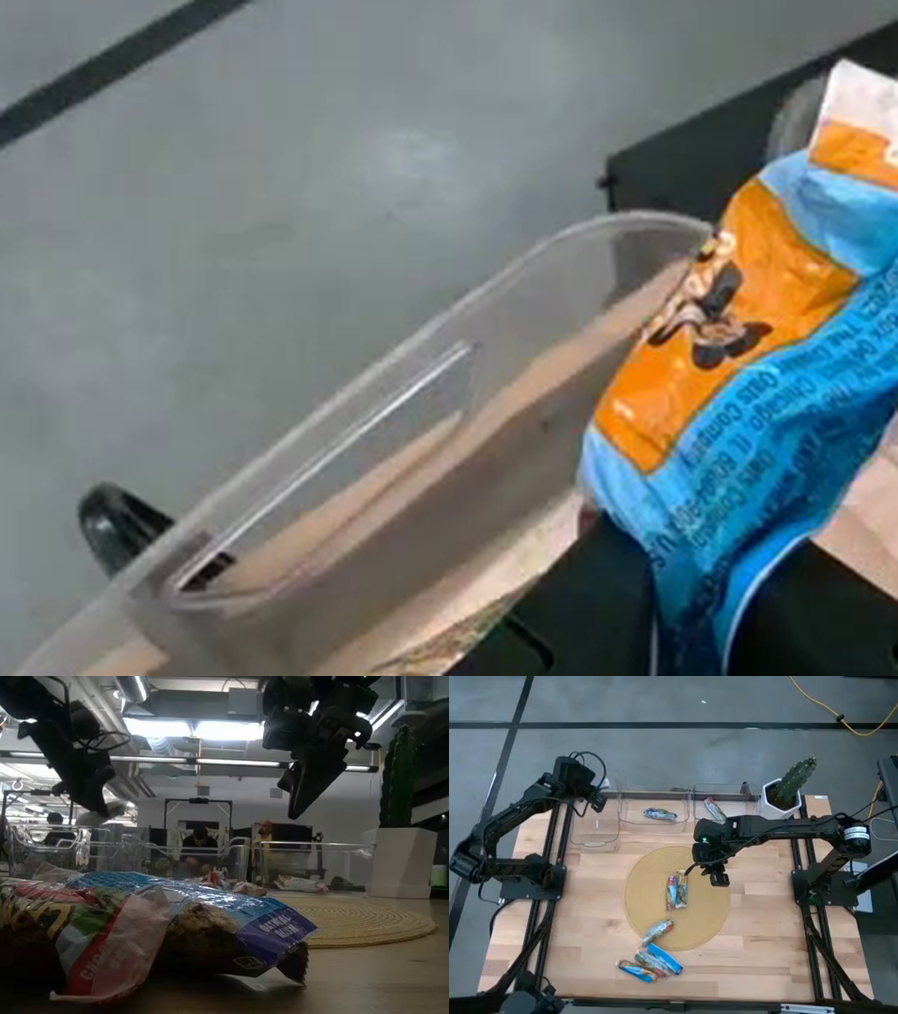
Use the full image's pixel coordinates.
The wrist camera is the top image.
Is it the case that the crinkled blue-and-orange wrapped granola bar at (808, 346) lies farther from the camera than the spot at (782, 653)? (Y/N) Y
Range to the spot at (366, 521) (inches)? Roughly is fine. 10 in
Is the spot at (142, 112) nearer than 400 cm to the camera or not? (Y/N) Y
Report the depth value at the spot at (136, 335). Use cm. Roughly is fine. 139 cm
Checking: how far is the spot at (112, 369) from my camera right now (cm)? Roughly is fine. 137 cm
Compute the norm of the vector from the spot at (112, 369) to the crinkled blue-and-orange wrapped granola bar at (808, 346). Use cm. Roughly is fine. 137 cm
